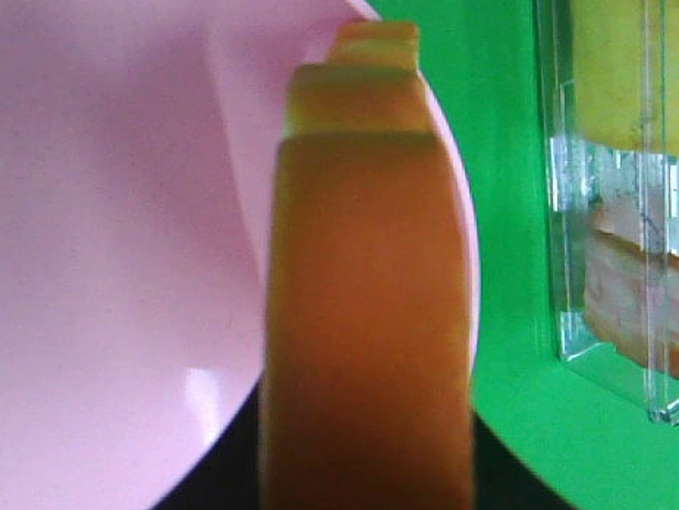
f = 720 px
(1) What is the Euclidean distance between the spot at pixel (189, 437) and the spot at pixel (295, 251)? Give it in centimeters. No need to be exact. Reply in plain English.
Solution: Best guess: 15 centimeters.
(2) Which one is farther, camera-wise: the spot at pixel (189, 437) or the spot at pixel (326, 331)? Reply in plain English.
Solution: Farther: the spot at pixel (189, 437)
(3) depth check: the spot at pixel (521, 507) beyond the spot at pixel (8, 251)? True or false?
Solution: False.
